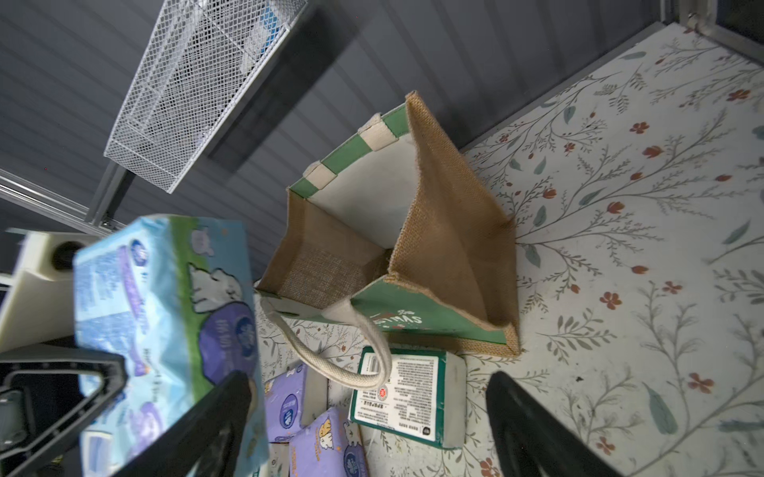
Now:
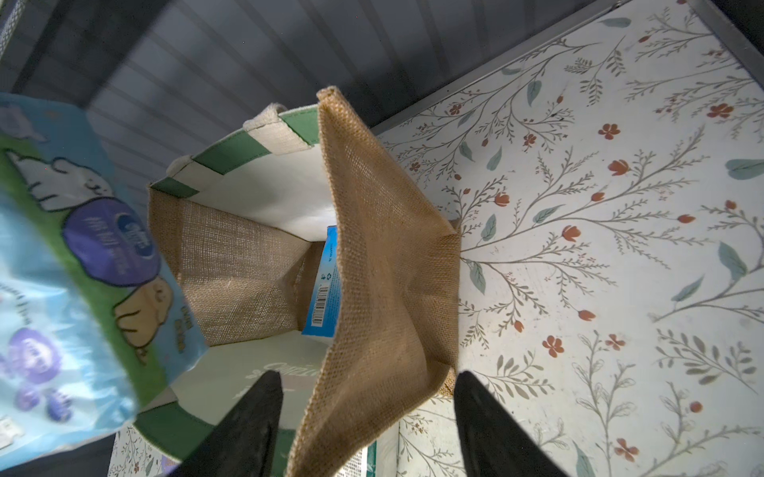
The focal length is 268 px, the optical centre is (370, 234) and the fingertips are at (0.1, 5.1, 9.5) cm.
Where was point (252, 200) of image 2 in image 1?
[351, 203]
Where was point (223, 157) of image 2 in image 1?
[340, 158]
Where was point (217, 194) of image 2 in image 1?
[330, 193]
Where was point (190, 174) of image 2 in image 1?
[316, 174]
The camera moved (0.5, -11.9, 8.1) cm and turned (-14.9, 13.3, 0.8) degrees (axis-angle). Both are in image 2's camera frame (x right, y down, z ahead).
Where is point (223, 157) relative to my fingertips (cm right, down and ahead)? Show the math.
Match in image 1: (340, 158)
Lens distortion: small
Corrected for the turn = (340, 158) rotated by (14.9, -13.3, -0.8) degrees = (264, 68)
Disparity in y = 68 - 157 = -89 px
Pixels from centre = 68 - 234 = -166 px
Depth = (focal length · move down - pixels from centre · move ahead) / disparity = (268 · (-11.9) - (-166) · 8.1) / (-89) = (-3189.2 - (-1344.6)) / (-89) = -1844.6 / (-89) = 20.7 cm
Right of the camera ≈ -11.3 cm
Down from the camera ≈ -5.6 cm
Offset = (right, down, depth) - fingertips = (-11.3, -5.6, 20.7) - (0.1, 5.1, 9.5) = (-11.4, -10.7, 11.2) cm
Between the fingers? no
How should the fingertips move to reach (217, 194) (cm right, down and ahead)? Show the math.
Match in image 1: (330, 193)
Lens distortion: small
Corrected for the turn = (330, 193) rotated by (14.9, -13.3, -0.8) degrees = (255, 112)
Disparity in y = 112 - 194 = -82 px
Pixels from centre = 112 - 234 = -122 px
Depth = (focal length · move down - pixels from centre · move ahead) / disparity = (268 · (-11.9) - (-122) · 8.1) / (-82) = (-3189.2 - (-988.2)) / (-82) = -2201 / (-82) = 26.8 cm
Right of the camera ≈ -15.2 cm
Down from the camera ≈ -3.7 cm
Offset = (right, down, depth) - fingertips = (-15.2, -3.7, 26.8) - (0.1, 5.1, 9.5) = (-15.3, -8.8, 17.3) cm
Between the fingers? no
